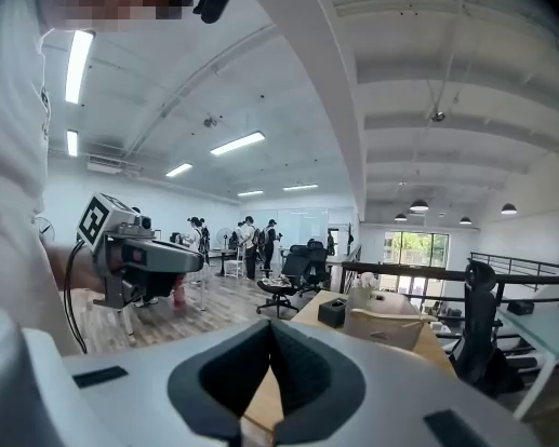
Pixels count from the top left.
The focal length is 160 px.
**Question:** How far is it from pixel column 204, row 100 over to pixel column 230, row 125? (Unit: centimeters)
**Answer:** Taking depth into account, pixel column 204, row 100 and pixel column 230, row 125 are 87.4 centimeters apart.

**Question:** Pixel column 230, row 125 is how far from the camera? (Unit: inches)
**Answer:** From the lens, pixel column 230, row 125 is about 130.8 inches away.

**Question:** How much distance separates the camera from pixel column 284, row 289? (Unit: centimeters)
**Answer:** Seen from the camera, pixel column 284, row 289 lies at a depth of 219.3 centimeters.

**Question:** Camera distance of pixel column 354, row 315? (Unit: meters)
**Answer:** Pixel column 354, row 315 has a depth from the camera of 0.458 meters.

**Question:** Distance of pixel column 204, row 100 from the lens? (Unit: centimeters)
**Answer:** The depth of pixel column 204, row 100 is 249.5 centimeters.

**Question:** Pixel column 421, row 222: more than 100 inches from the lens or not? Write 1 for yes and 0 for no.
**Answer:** 1

